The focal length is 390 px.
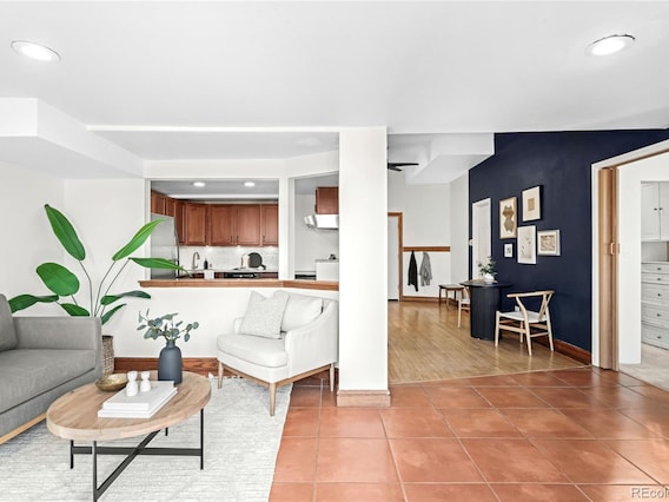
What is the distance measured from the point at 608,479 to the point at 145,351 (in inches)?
163

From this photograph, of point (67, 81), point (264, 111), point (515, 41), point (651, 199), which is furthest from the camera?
point (651, 199)

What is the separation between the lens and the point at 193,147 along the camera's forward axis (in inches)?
149

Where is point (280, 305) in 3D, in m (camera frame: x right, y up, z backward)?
(-0.50, -0.51, -3.65)

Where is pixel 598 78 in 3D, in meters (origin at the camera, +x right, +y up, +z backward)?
(1.61, 1.05, -2.39)

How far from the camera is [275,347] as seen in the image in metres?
3.21

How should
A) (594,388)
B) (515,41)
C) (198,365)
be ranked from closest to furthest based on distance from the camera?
(515,41)
(594,388)
(198,365)

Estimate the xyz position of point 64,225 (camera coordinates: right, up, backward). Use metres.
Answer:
(-2.49, 0.23, -3.56)

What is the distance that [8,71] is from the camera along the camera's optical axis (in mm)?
2201

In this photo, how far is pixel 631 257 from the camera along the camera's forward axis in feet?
13.7

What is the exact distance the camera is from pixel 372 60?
2.14m

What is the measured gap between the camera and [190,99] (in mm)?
2650

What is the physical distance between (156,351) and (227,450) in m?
2.18

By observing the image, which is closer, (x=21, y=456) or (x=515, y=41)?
(x=515, y=41)

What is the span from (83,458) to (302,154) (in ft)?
10.2

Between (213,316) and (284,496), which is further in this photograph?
(213,316)

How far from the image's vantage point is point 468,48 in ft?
6.63

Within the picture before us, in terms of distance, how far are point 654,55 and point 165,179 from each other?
425 cm

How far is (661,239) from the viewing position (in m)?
4.89

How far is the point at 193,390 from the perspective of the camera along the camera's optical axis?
232cm

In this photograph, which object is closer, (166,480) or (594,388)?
(166,480)

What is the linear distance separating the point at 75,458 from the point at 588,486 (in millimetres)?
2960

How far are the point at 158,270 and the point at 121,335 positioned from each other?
88 centimetres
